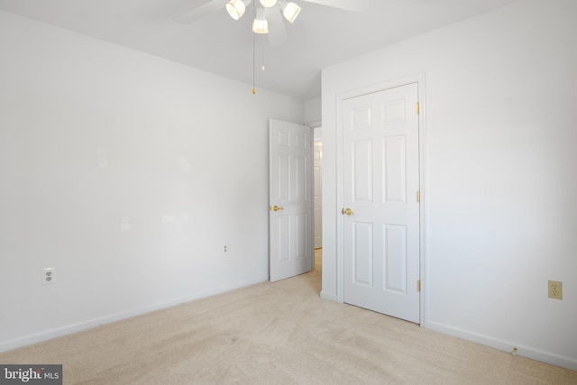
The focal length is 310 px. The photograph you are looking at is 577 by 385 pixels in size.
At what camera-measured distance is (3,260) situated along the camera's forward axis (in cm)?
222

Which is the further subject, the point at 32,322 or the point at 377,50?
the point at 377,50

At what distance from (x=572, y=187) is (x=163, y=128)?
10.9 feet

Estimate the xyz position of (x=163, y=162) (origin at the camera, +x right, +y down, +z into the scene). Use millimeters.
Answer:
(-1240, -295, 3053)

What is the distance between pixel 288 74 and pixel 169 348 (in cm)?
287

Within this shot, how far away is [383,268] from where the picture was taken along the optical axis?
286 centimetres

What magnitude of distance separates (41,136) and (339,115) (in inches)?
102

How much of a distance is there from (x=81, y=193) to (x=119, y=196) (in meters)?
0.29

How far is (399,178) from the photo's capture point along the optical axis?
108 inches

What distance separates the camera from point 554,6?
2.04 m

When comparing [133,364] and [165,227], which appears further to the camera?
[165,227]

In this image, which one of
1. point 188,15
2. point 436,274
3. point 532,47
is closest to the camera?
point 188,15

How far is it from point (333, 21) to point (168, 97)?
1.75 meters

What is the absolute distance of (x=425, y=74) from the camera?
2.60m

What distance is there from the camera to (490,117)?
90.0 inches

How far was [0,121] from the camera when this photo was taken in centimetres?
221

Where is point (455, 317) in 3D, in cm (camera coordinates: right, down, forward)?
(133, 100, 244)

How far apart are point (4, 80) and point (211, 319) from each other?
8.01 ft

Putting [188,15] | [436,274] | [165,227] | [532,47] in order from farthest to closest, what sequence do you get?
[165,227], [436,274], [532,47], [188,15]

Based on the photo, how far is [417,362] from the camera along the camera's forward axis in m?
2.04

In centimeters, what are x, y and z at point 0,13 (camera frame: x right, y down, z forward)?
(-208, -129, 222)

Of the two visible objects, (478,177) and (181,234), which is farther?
(181,234)

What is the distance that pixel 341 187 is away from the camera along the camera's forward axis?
317cm
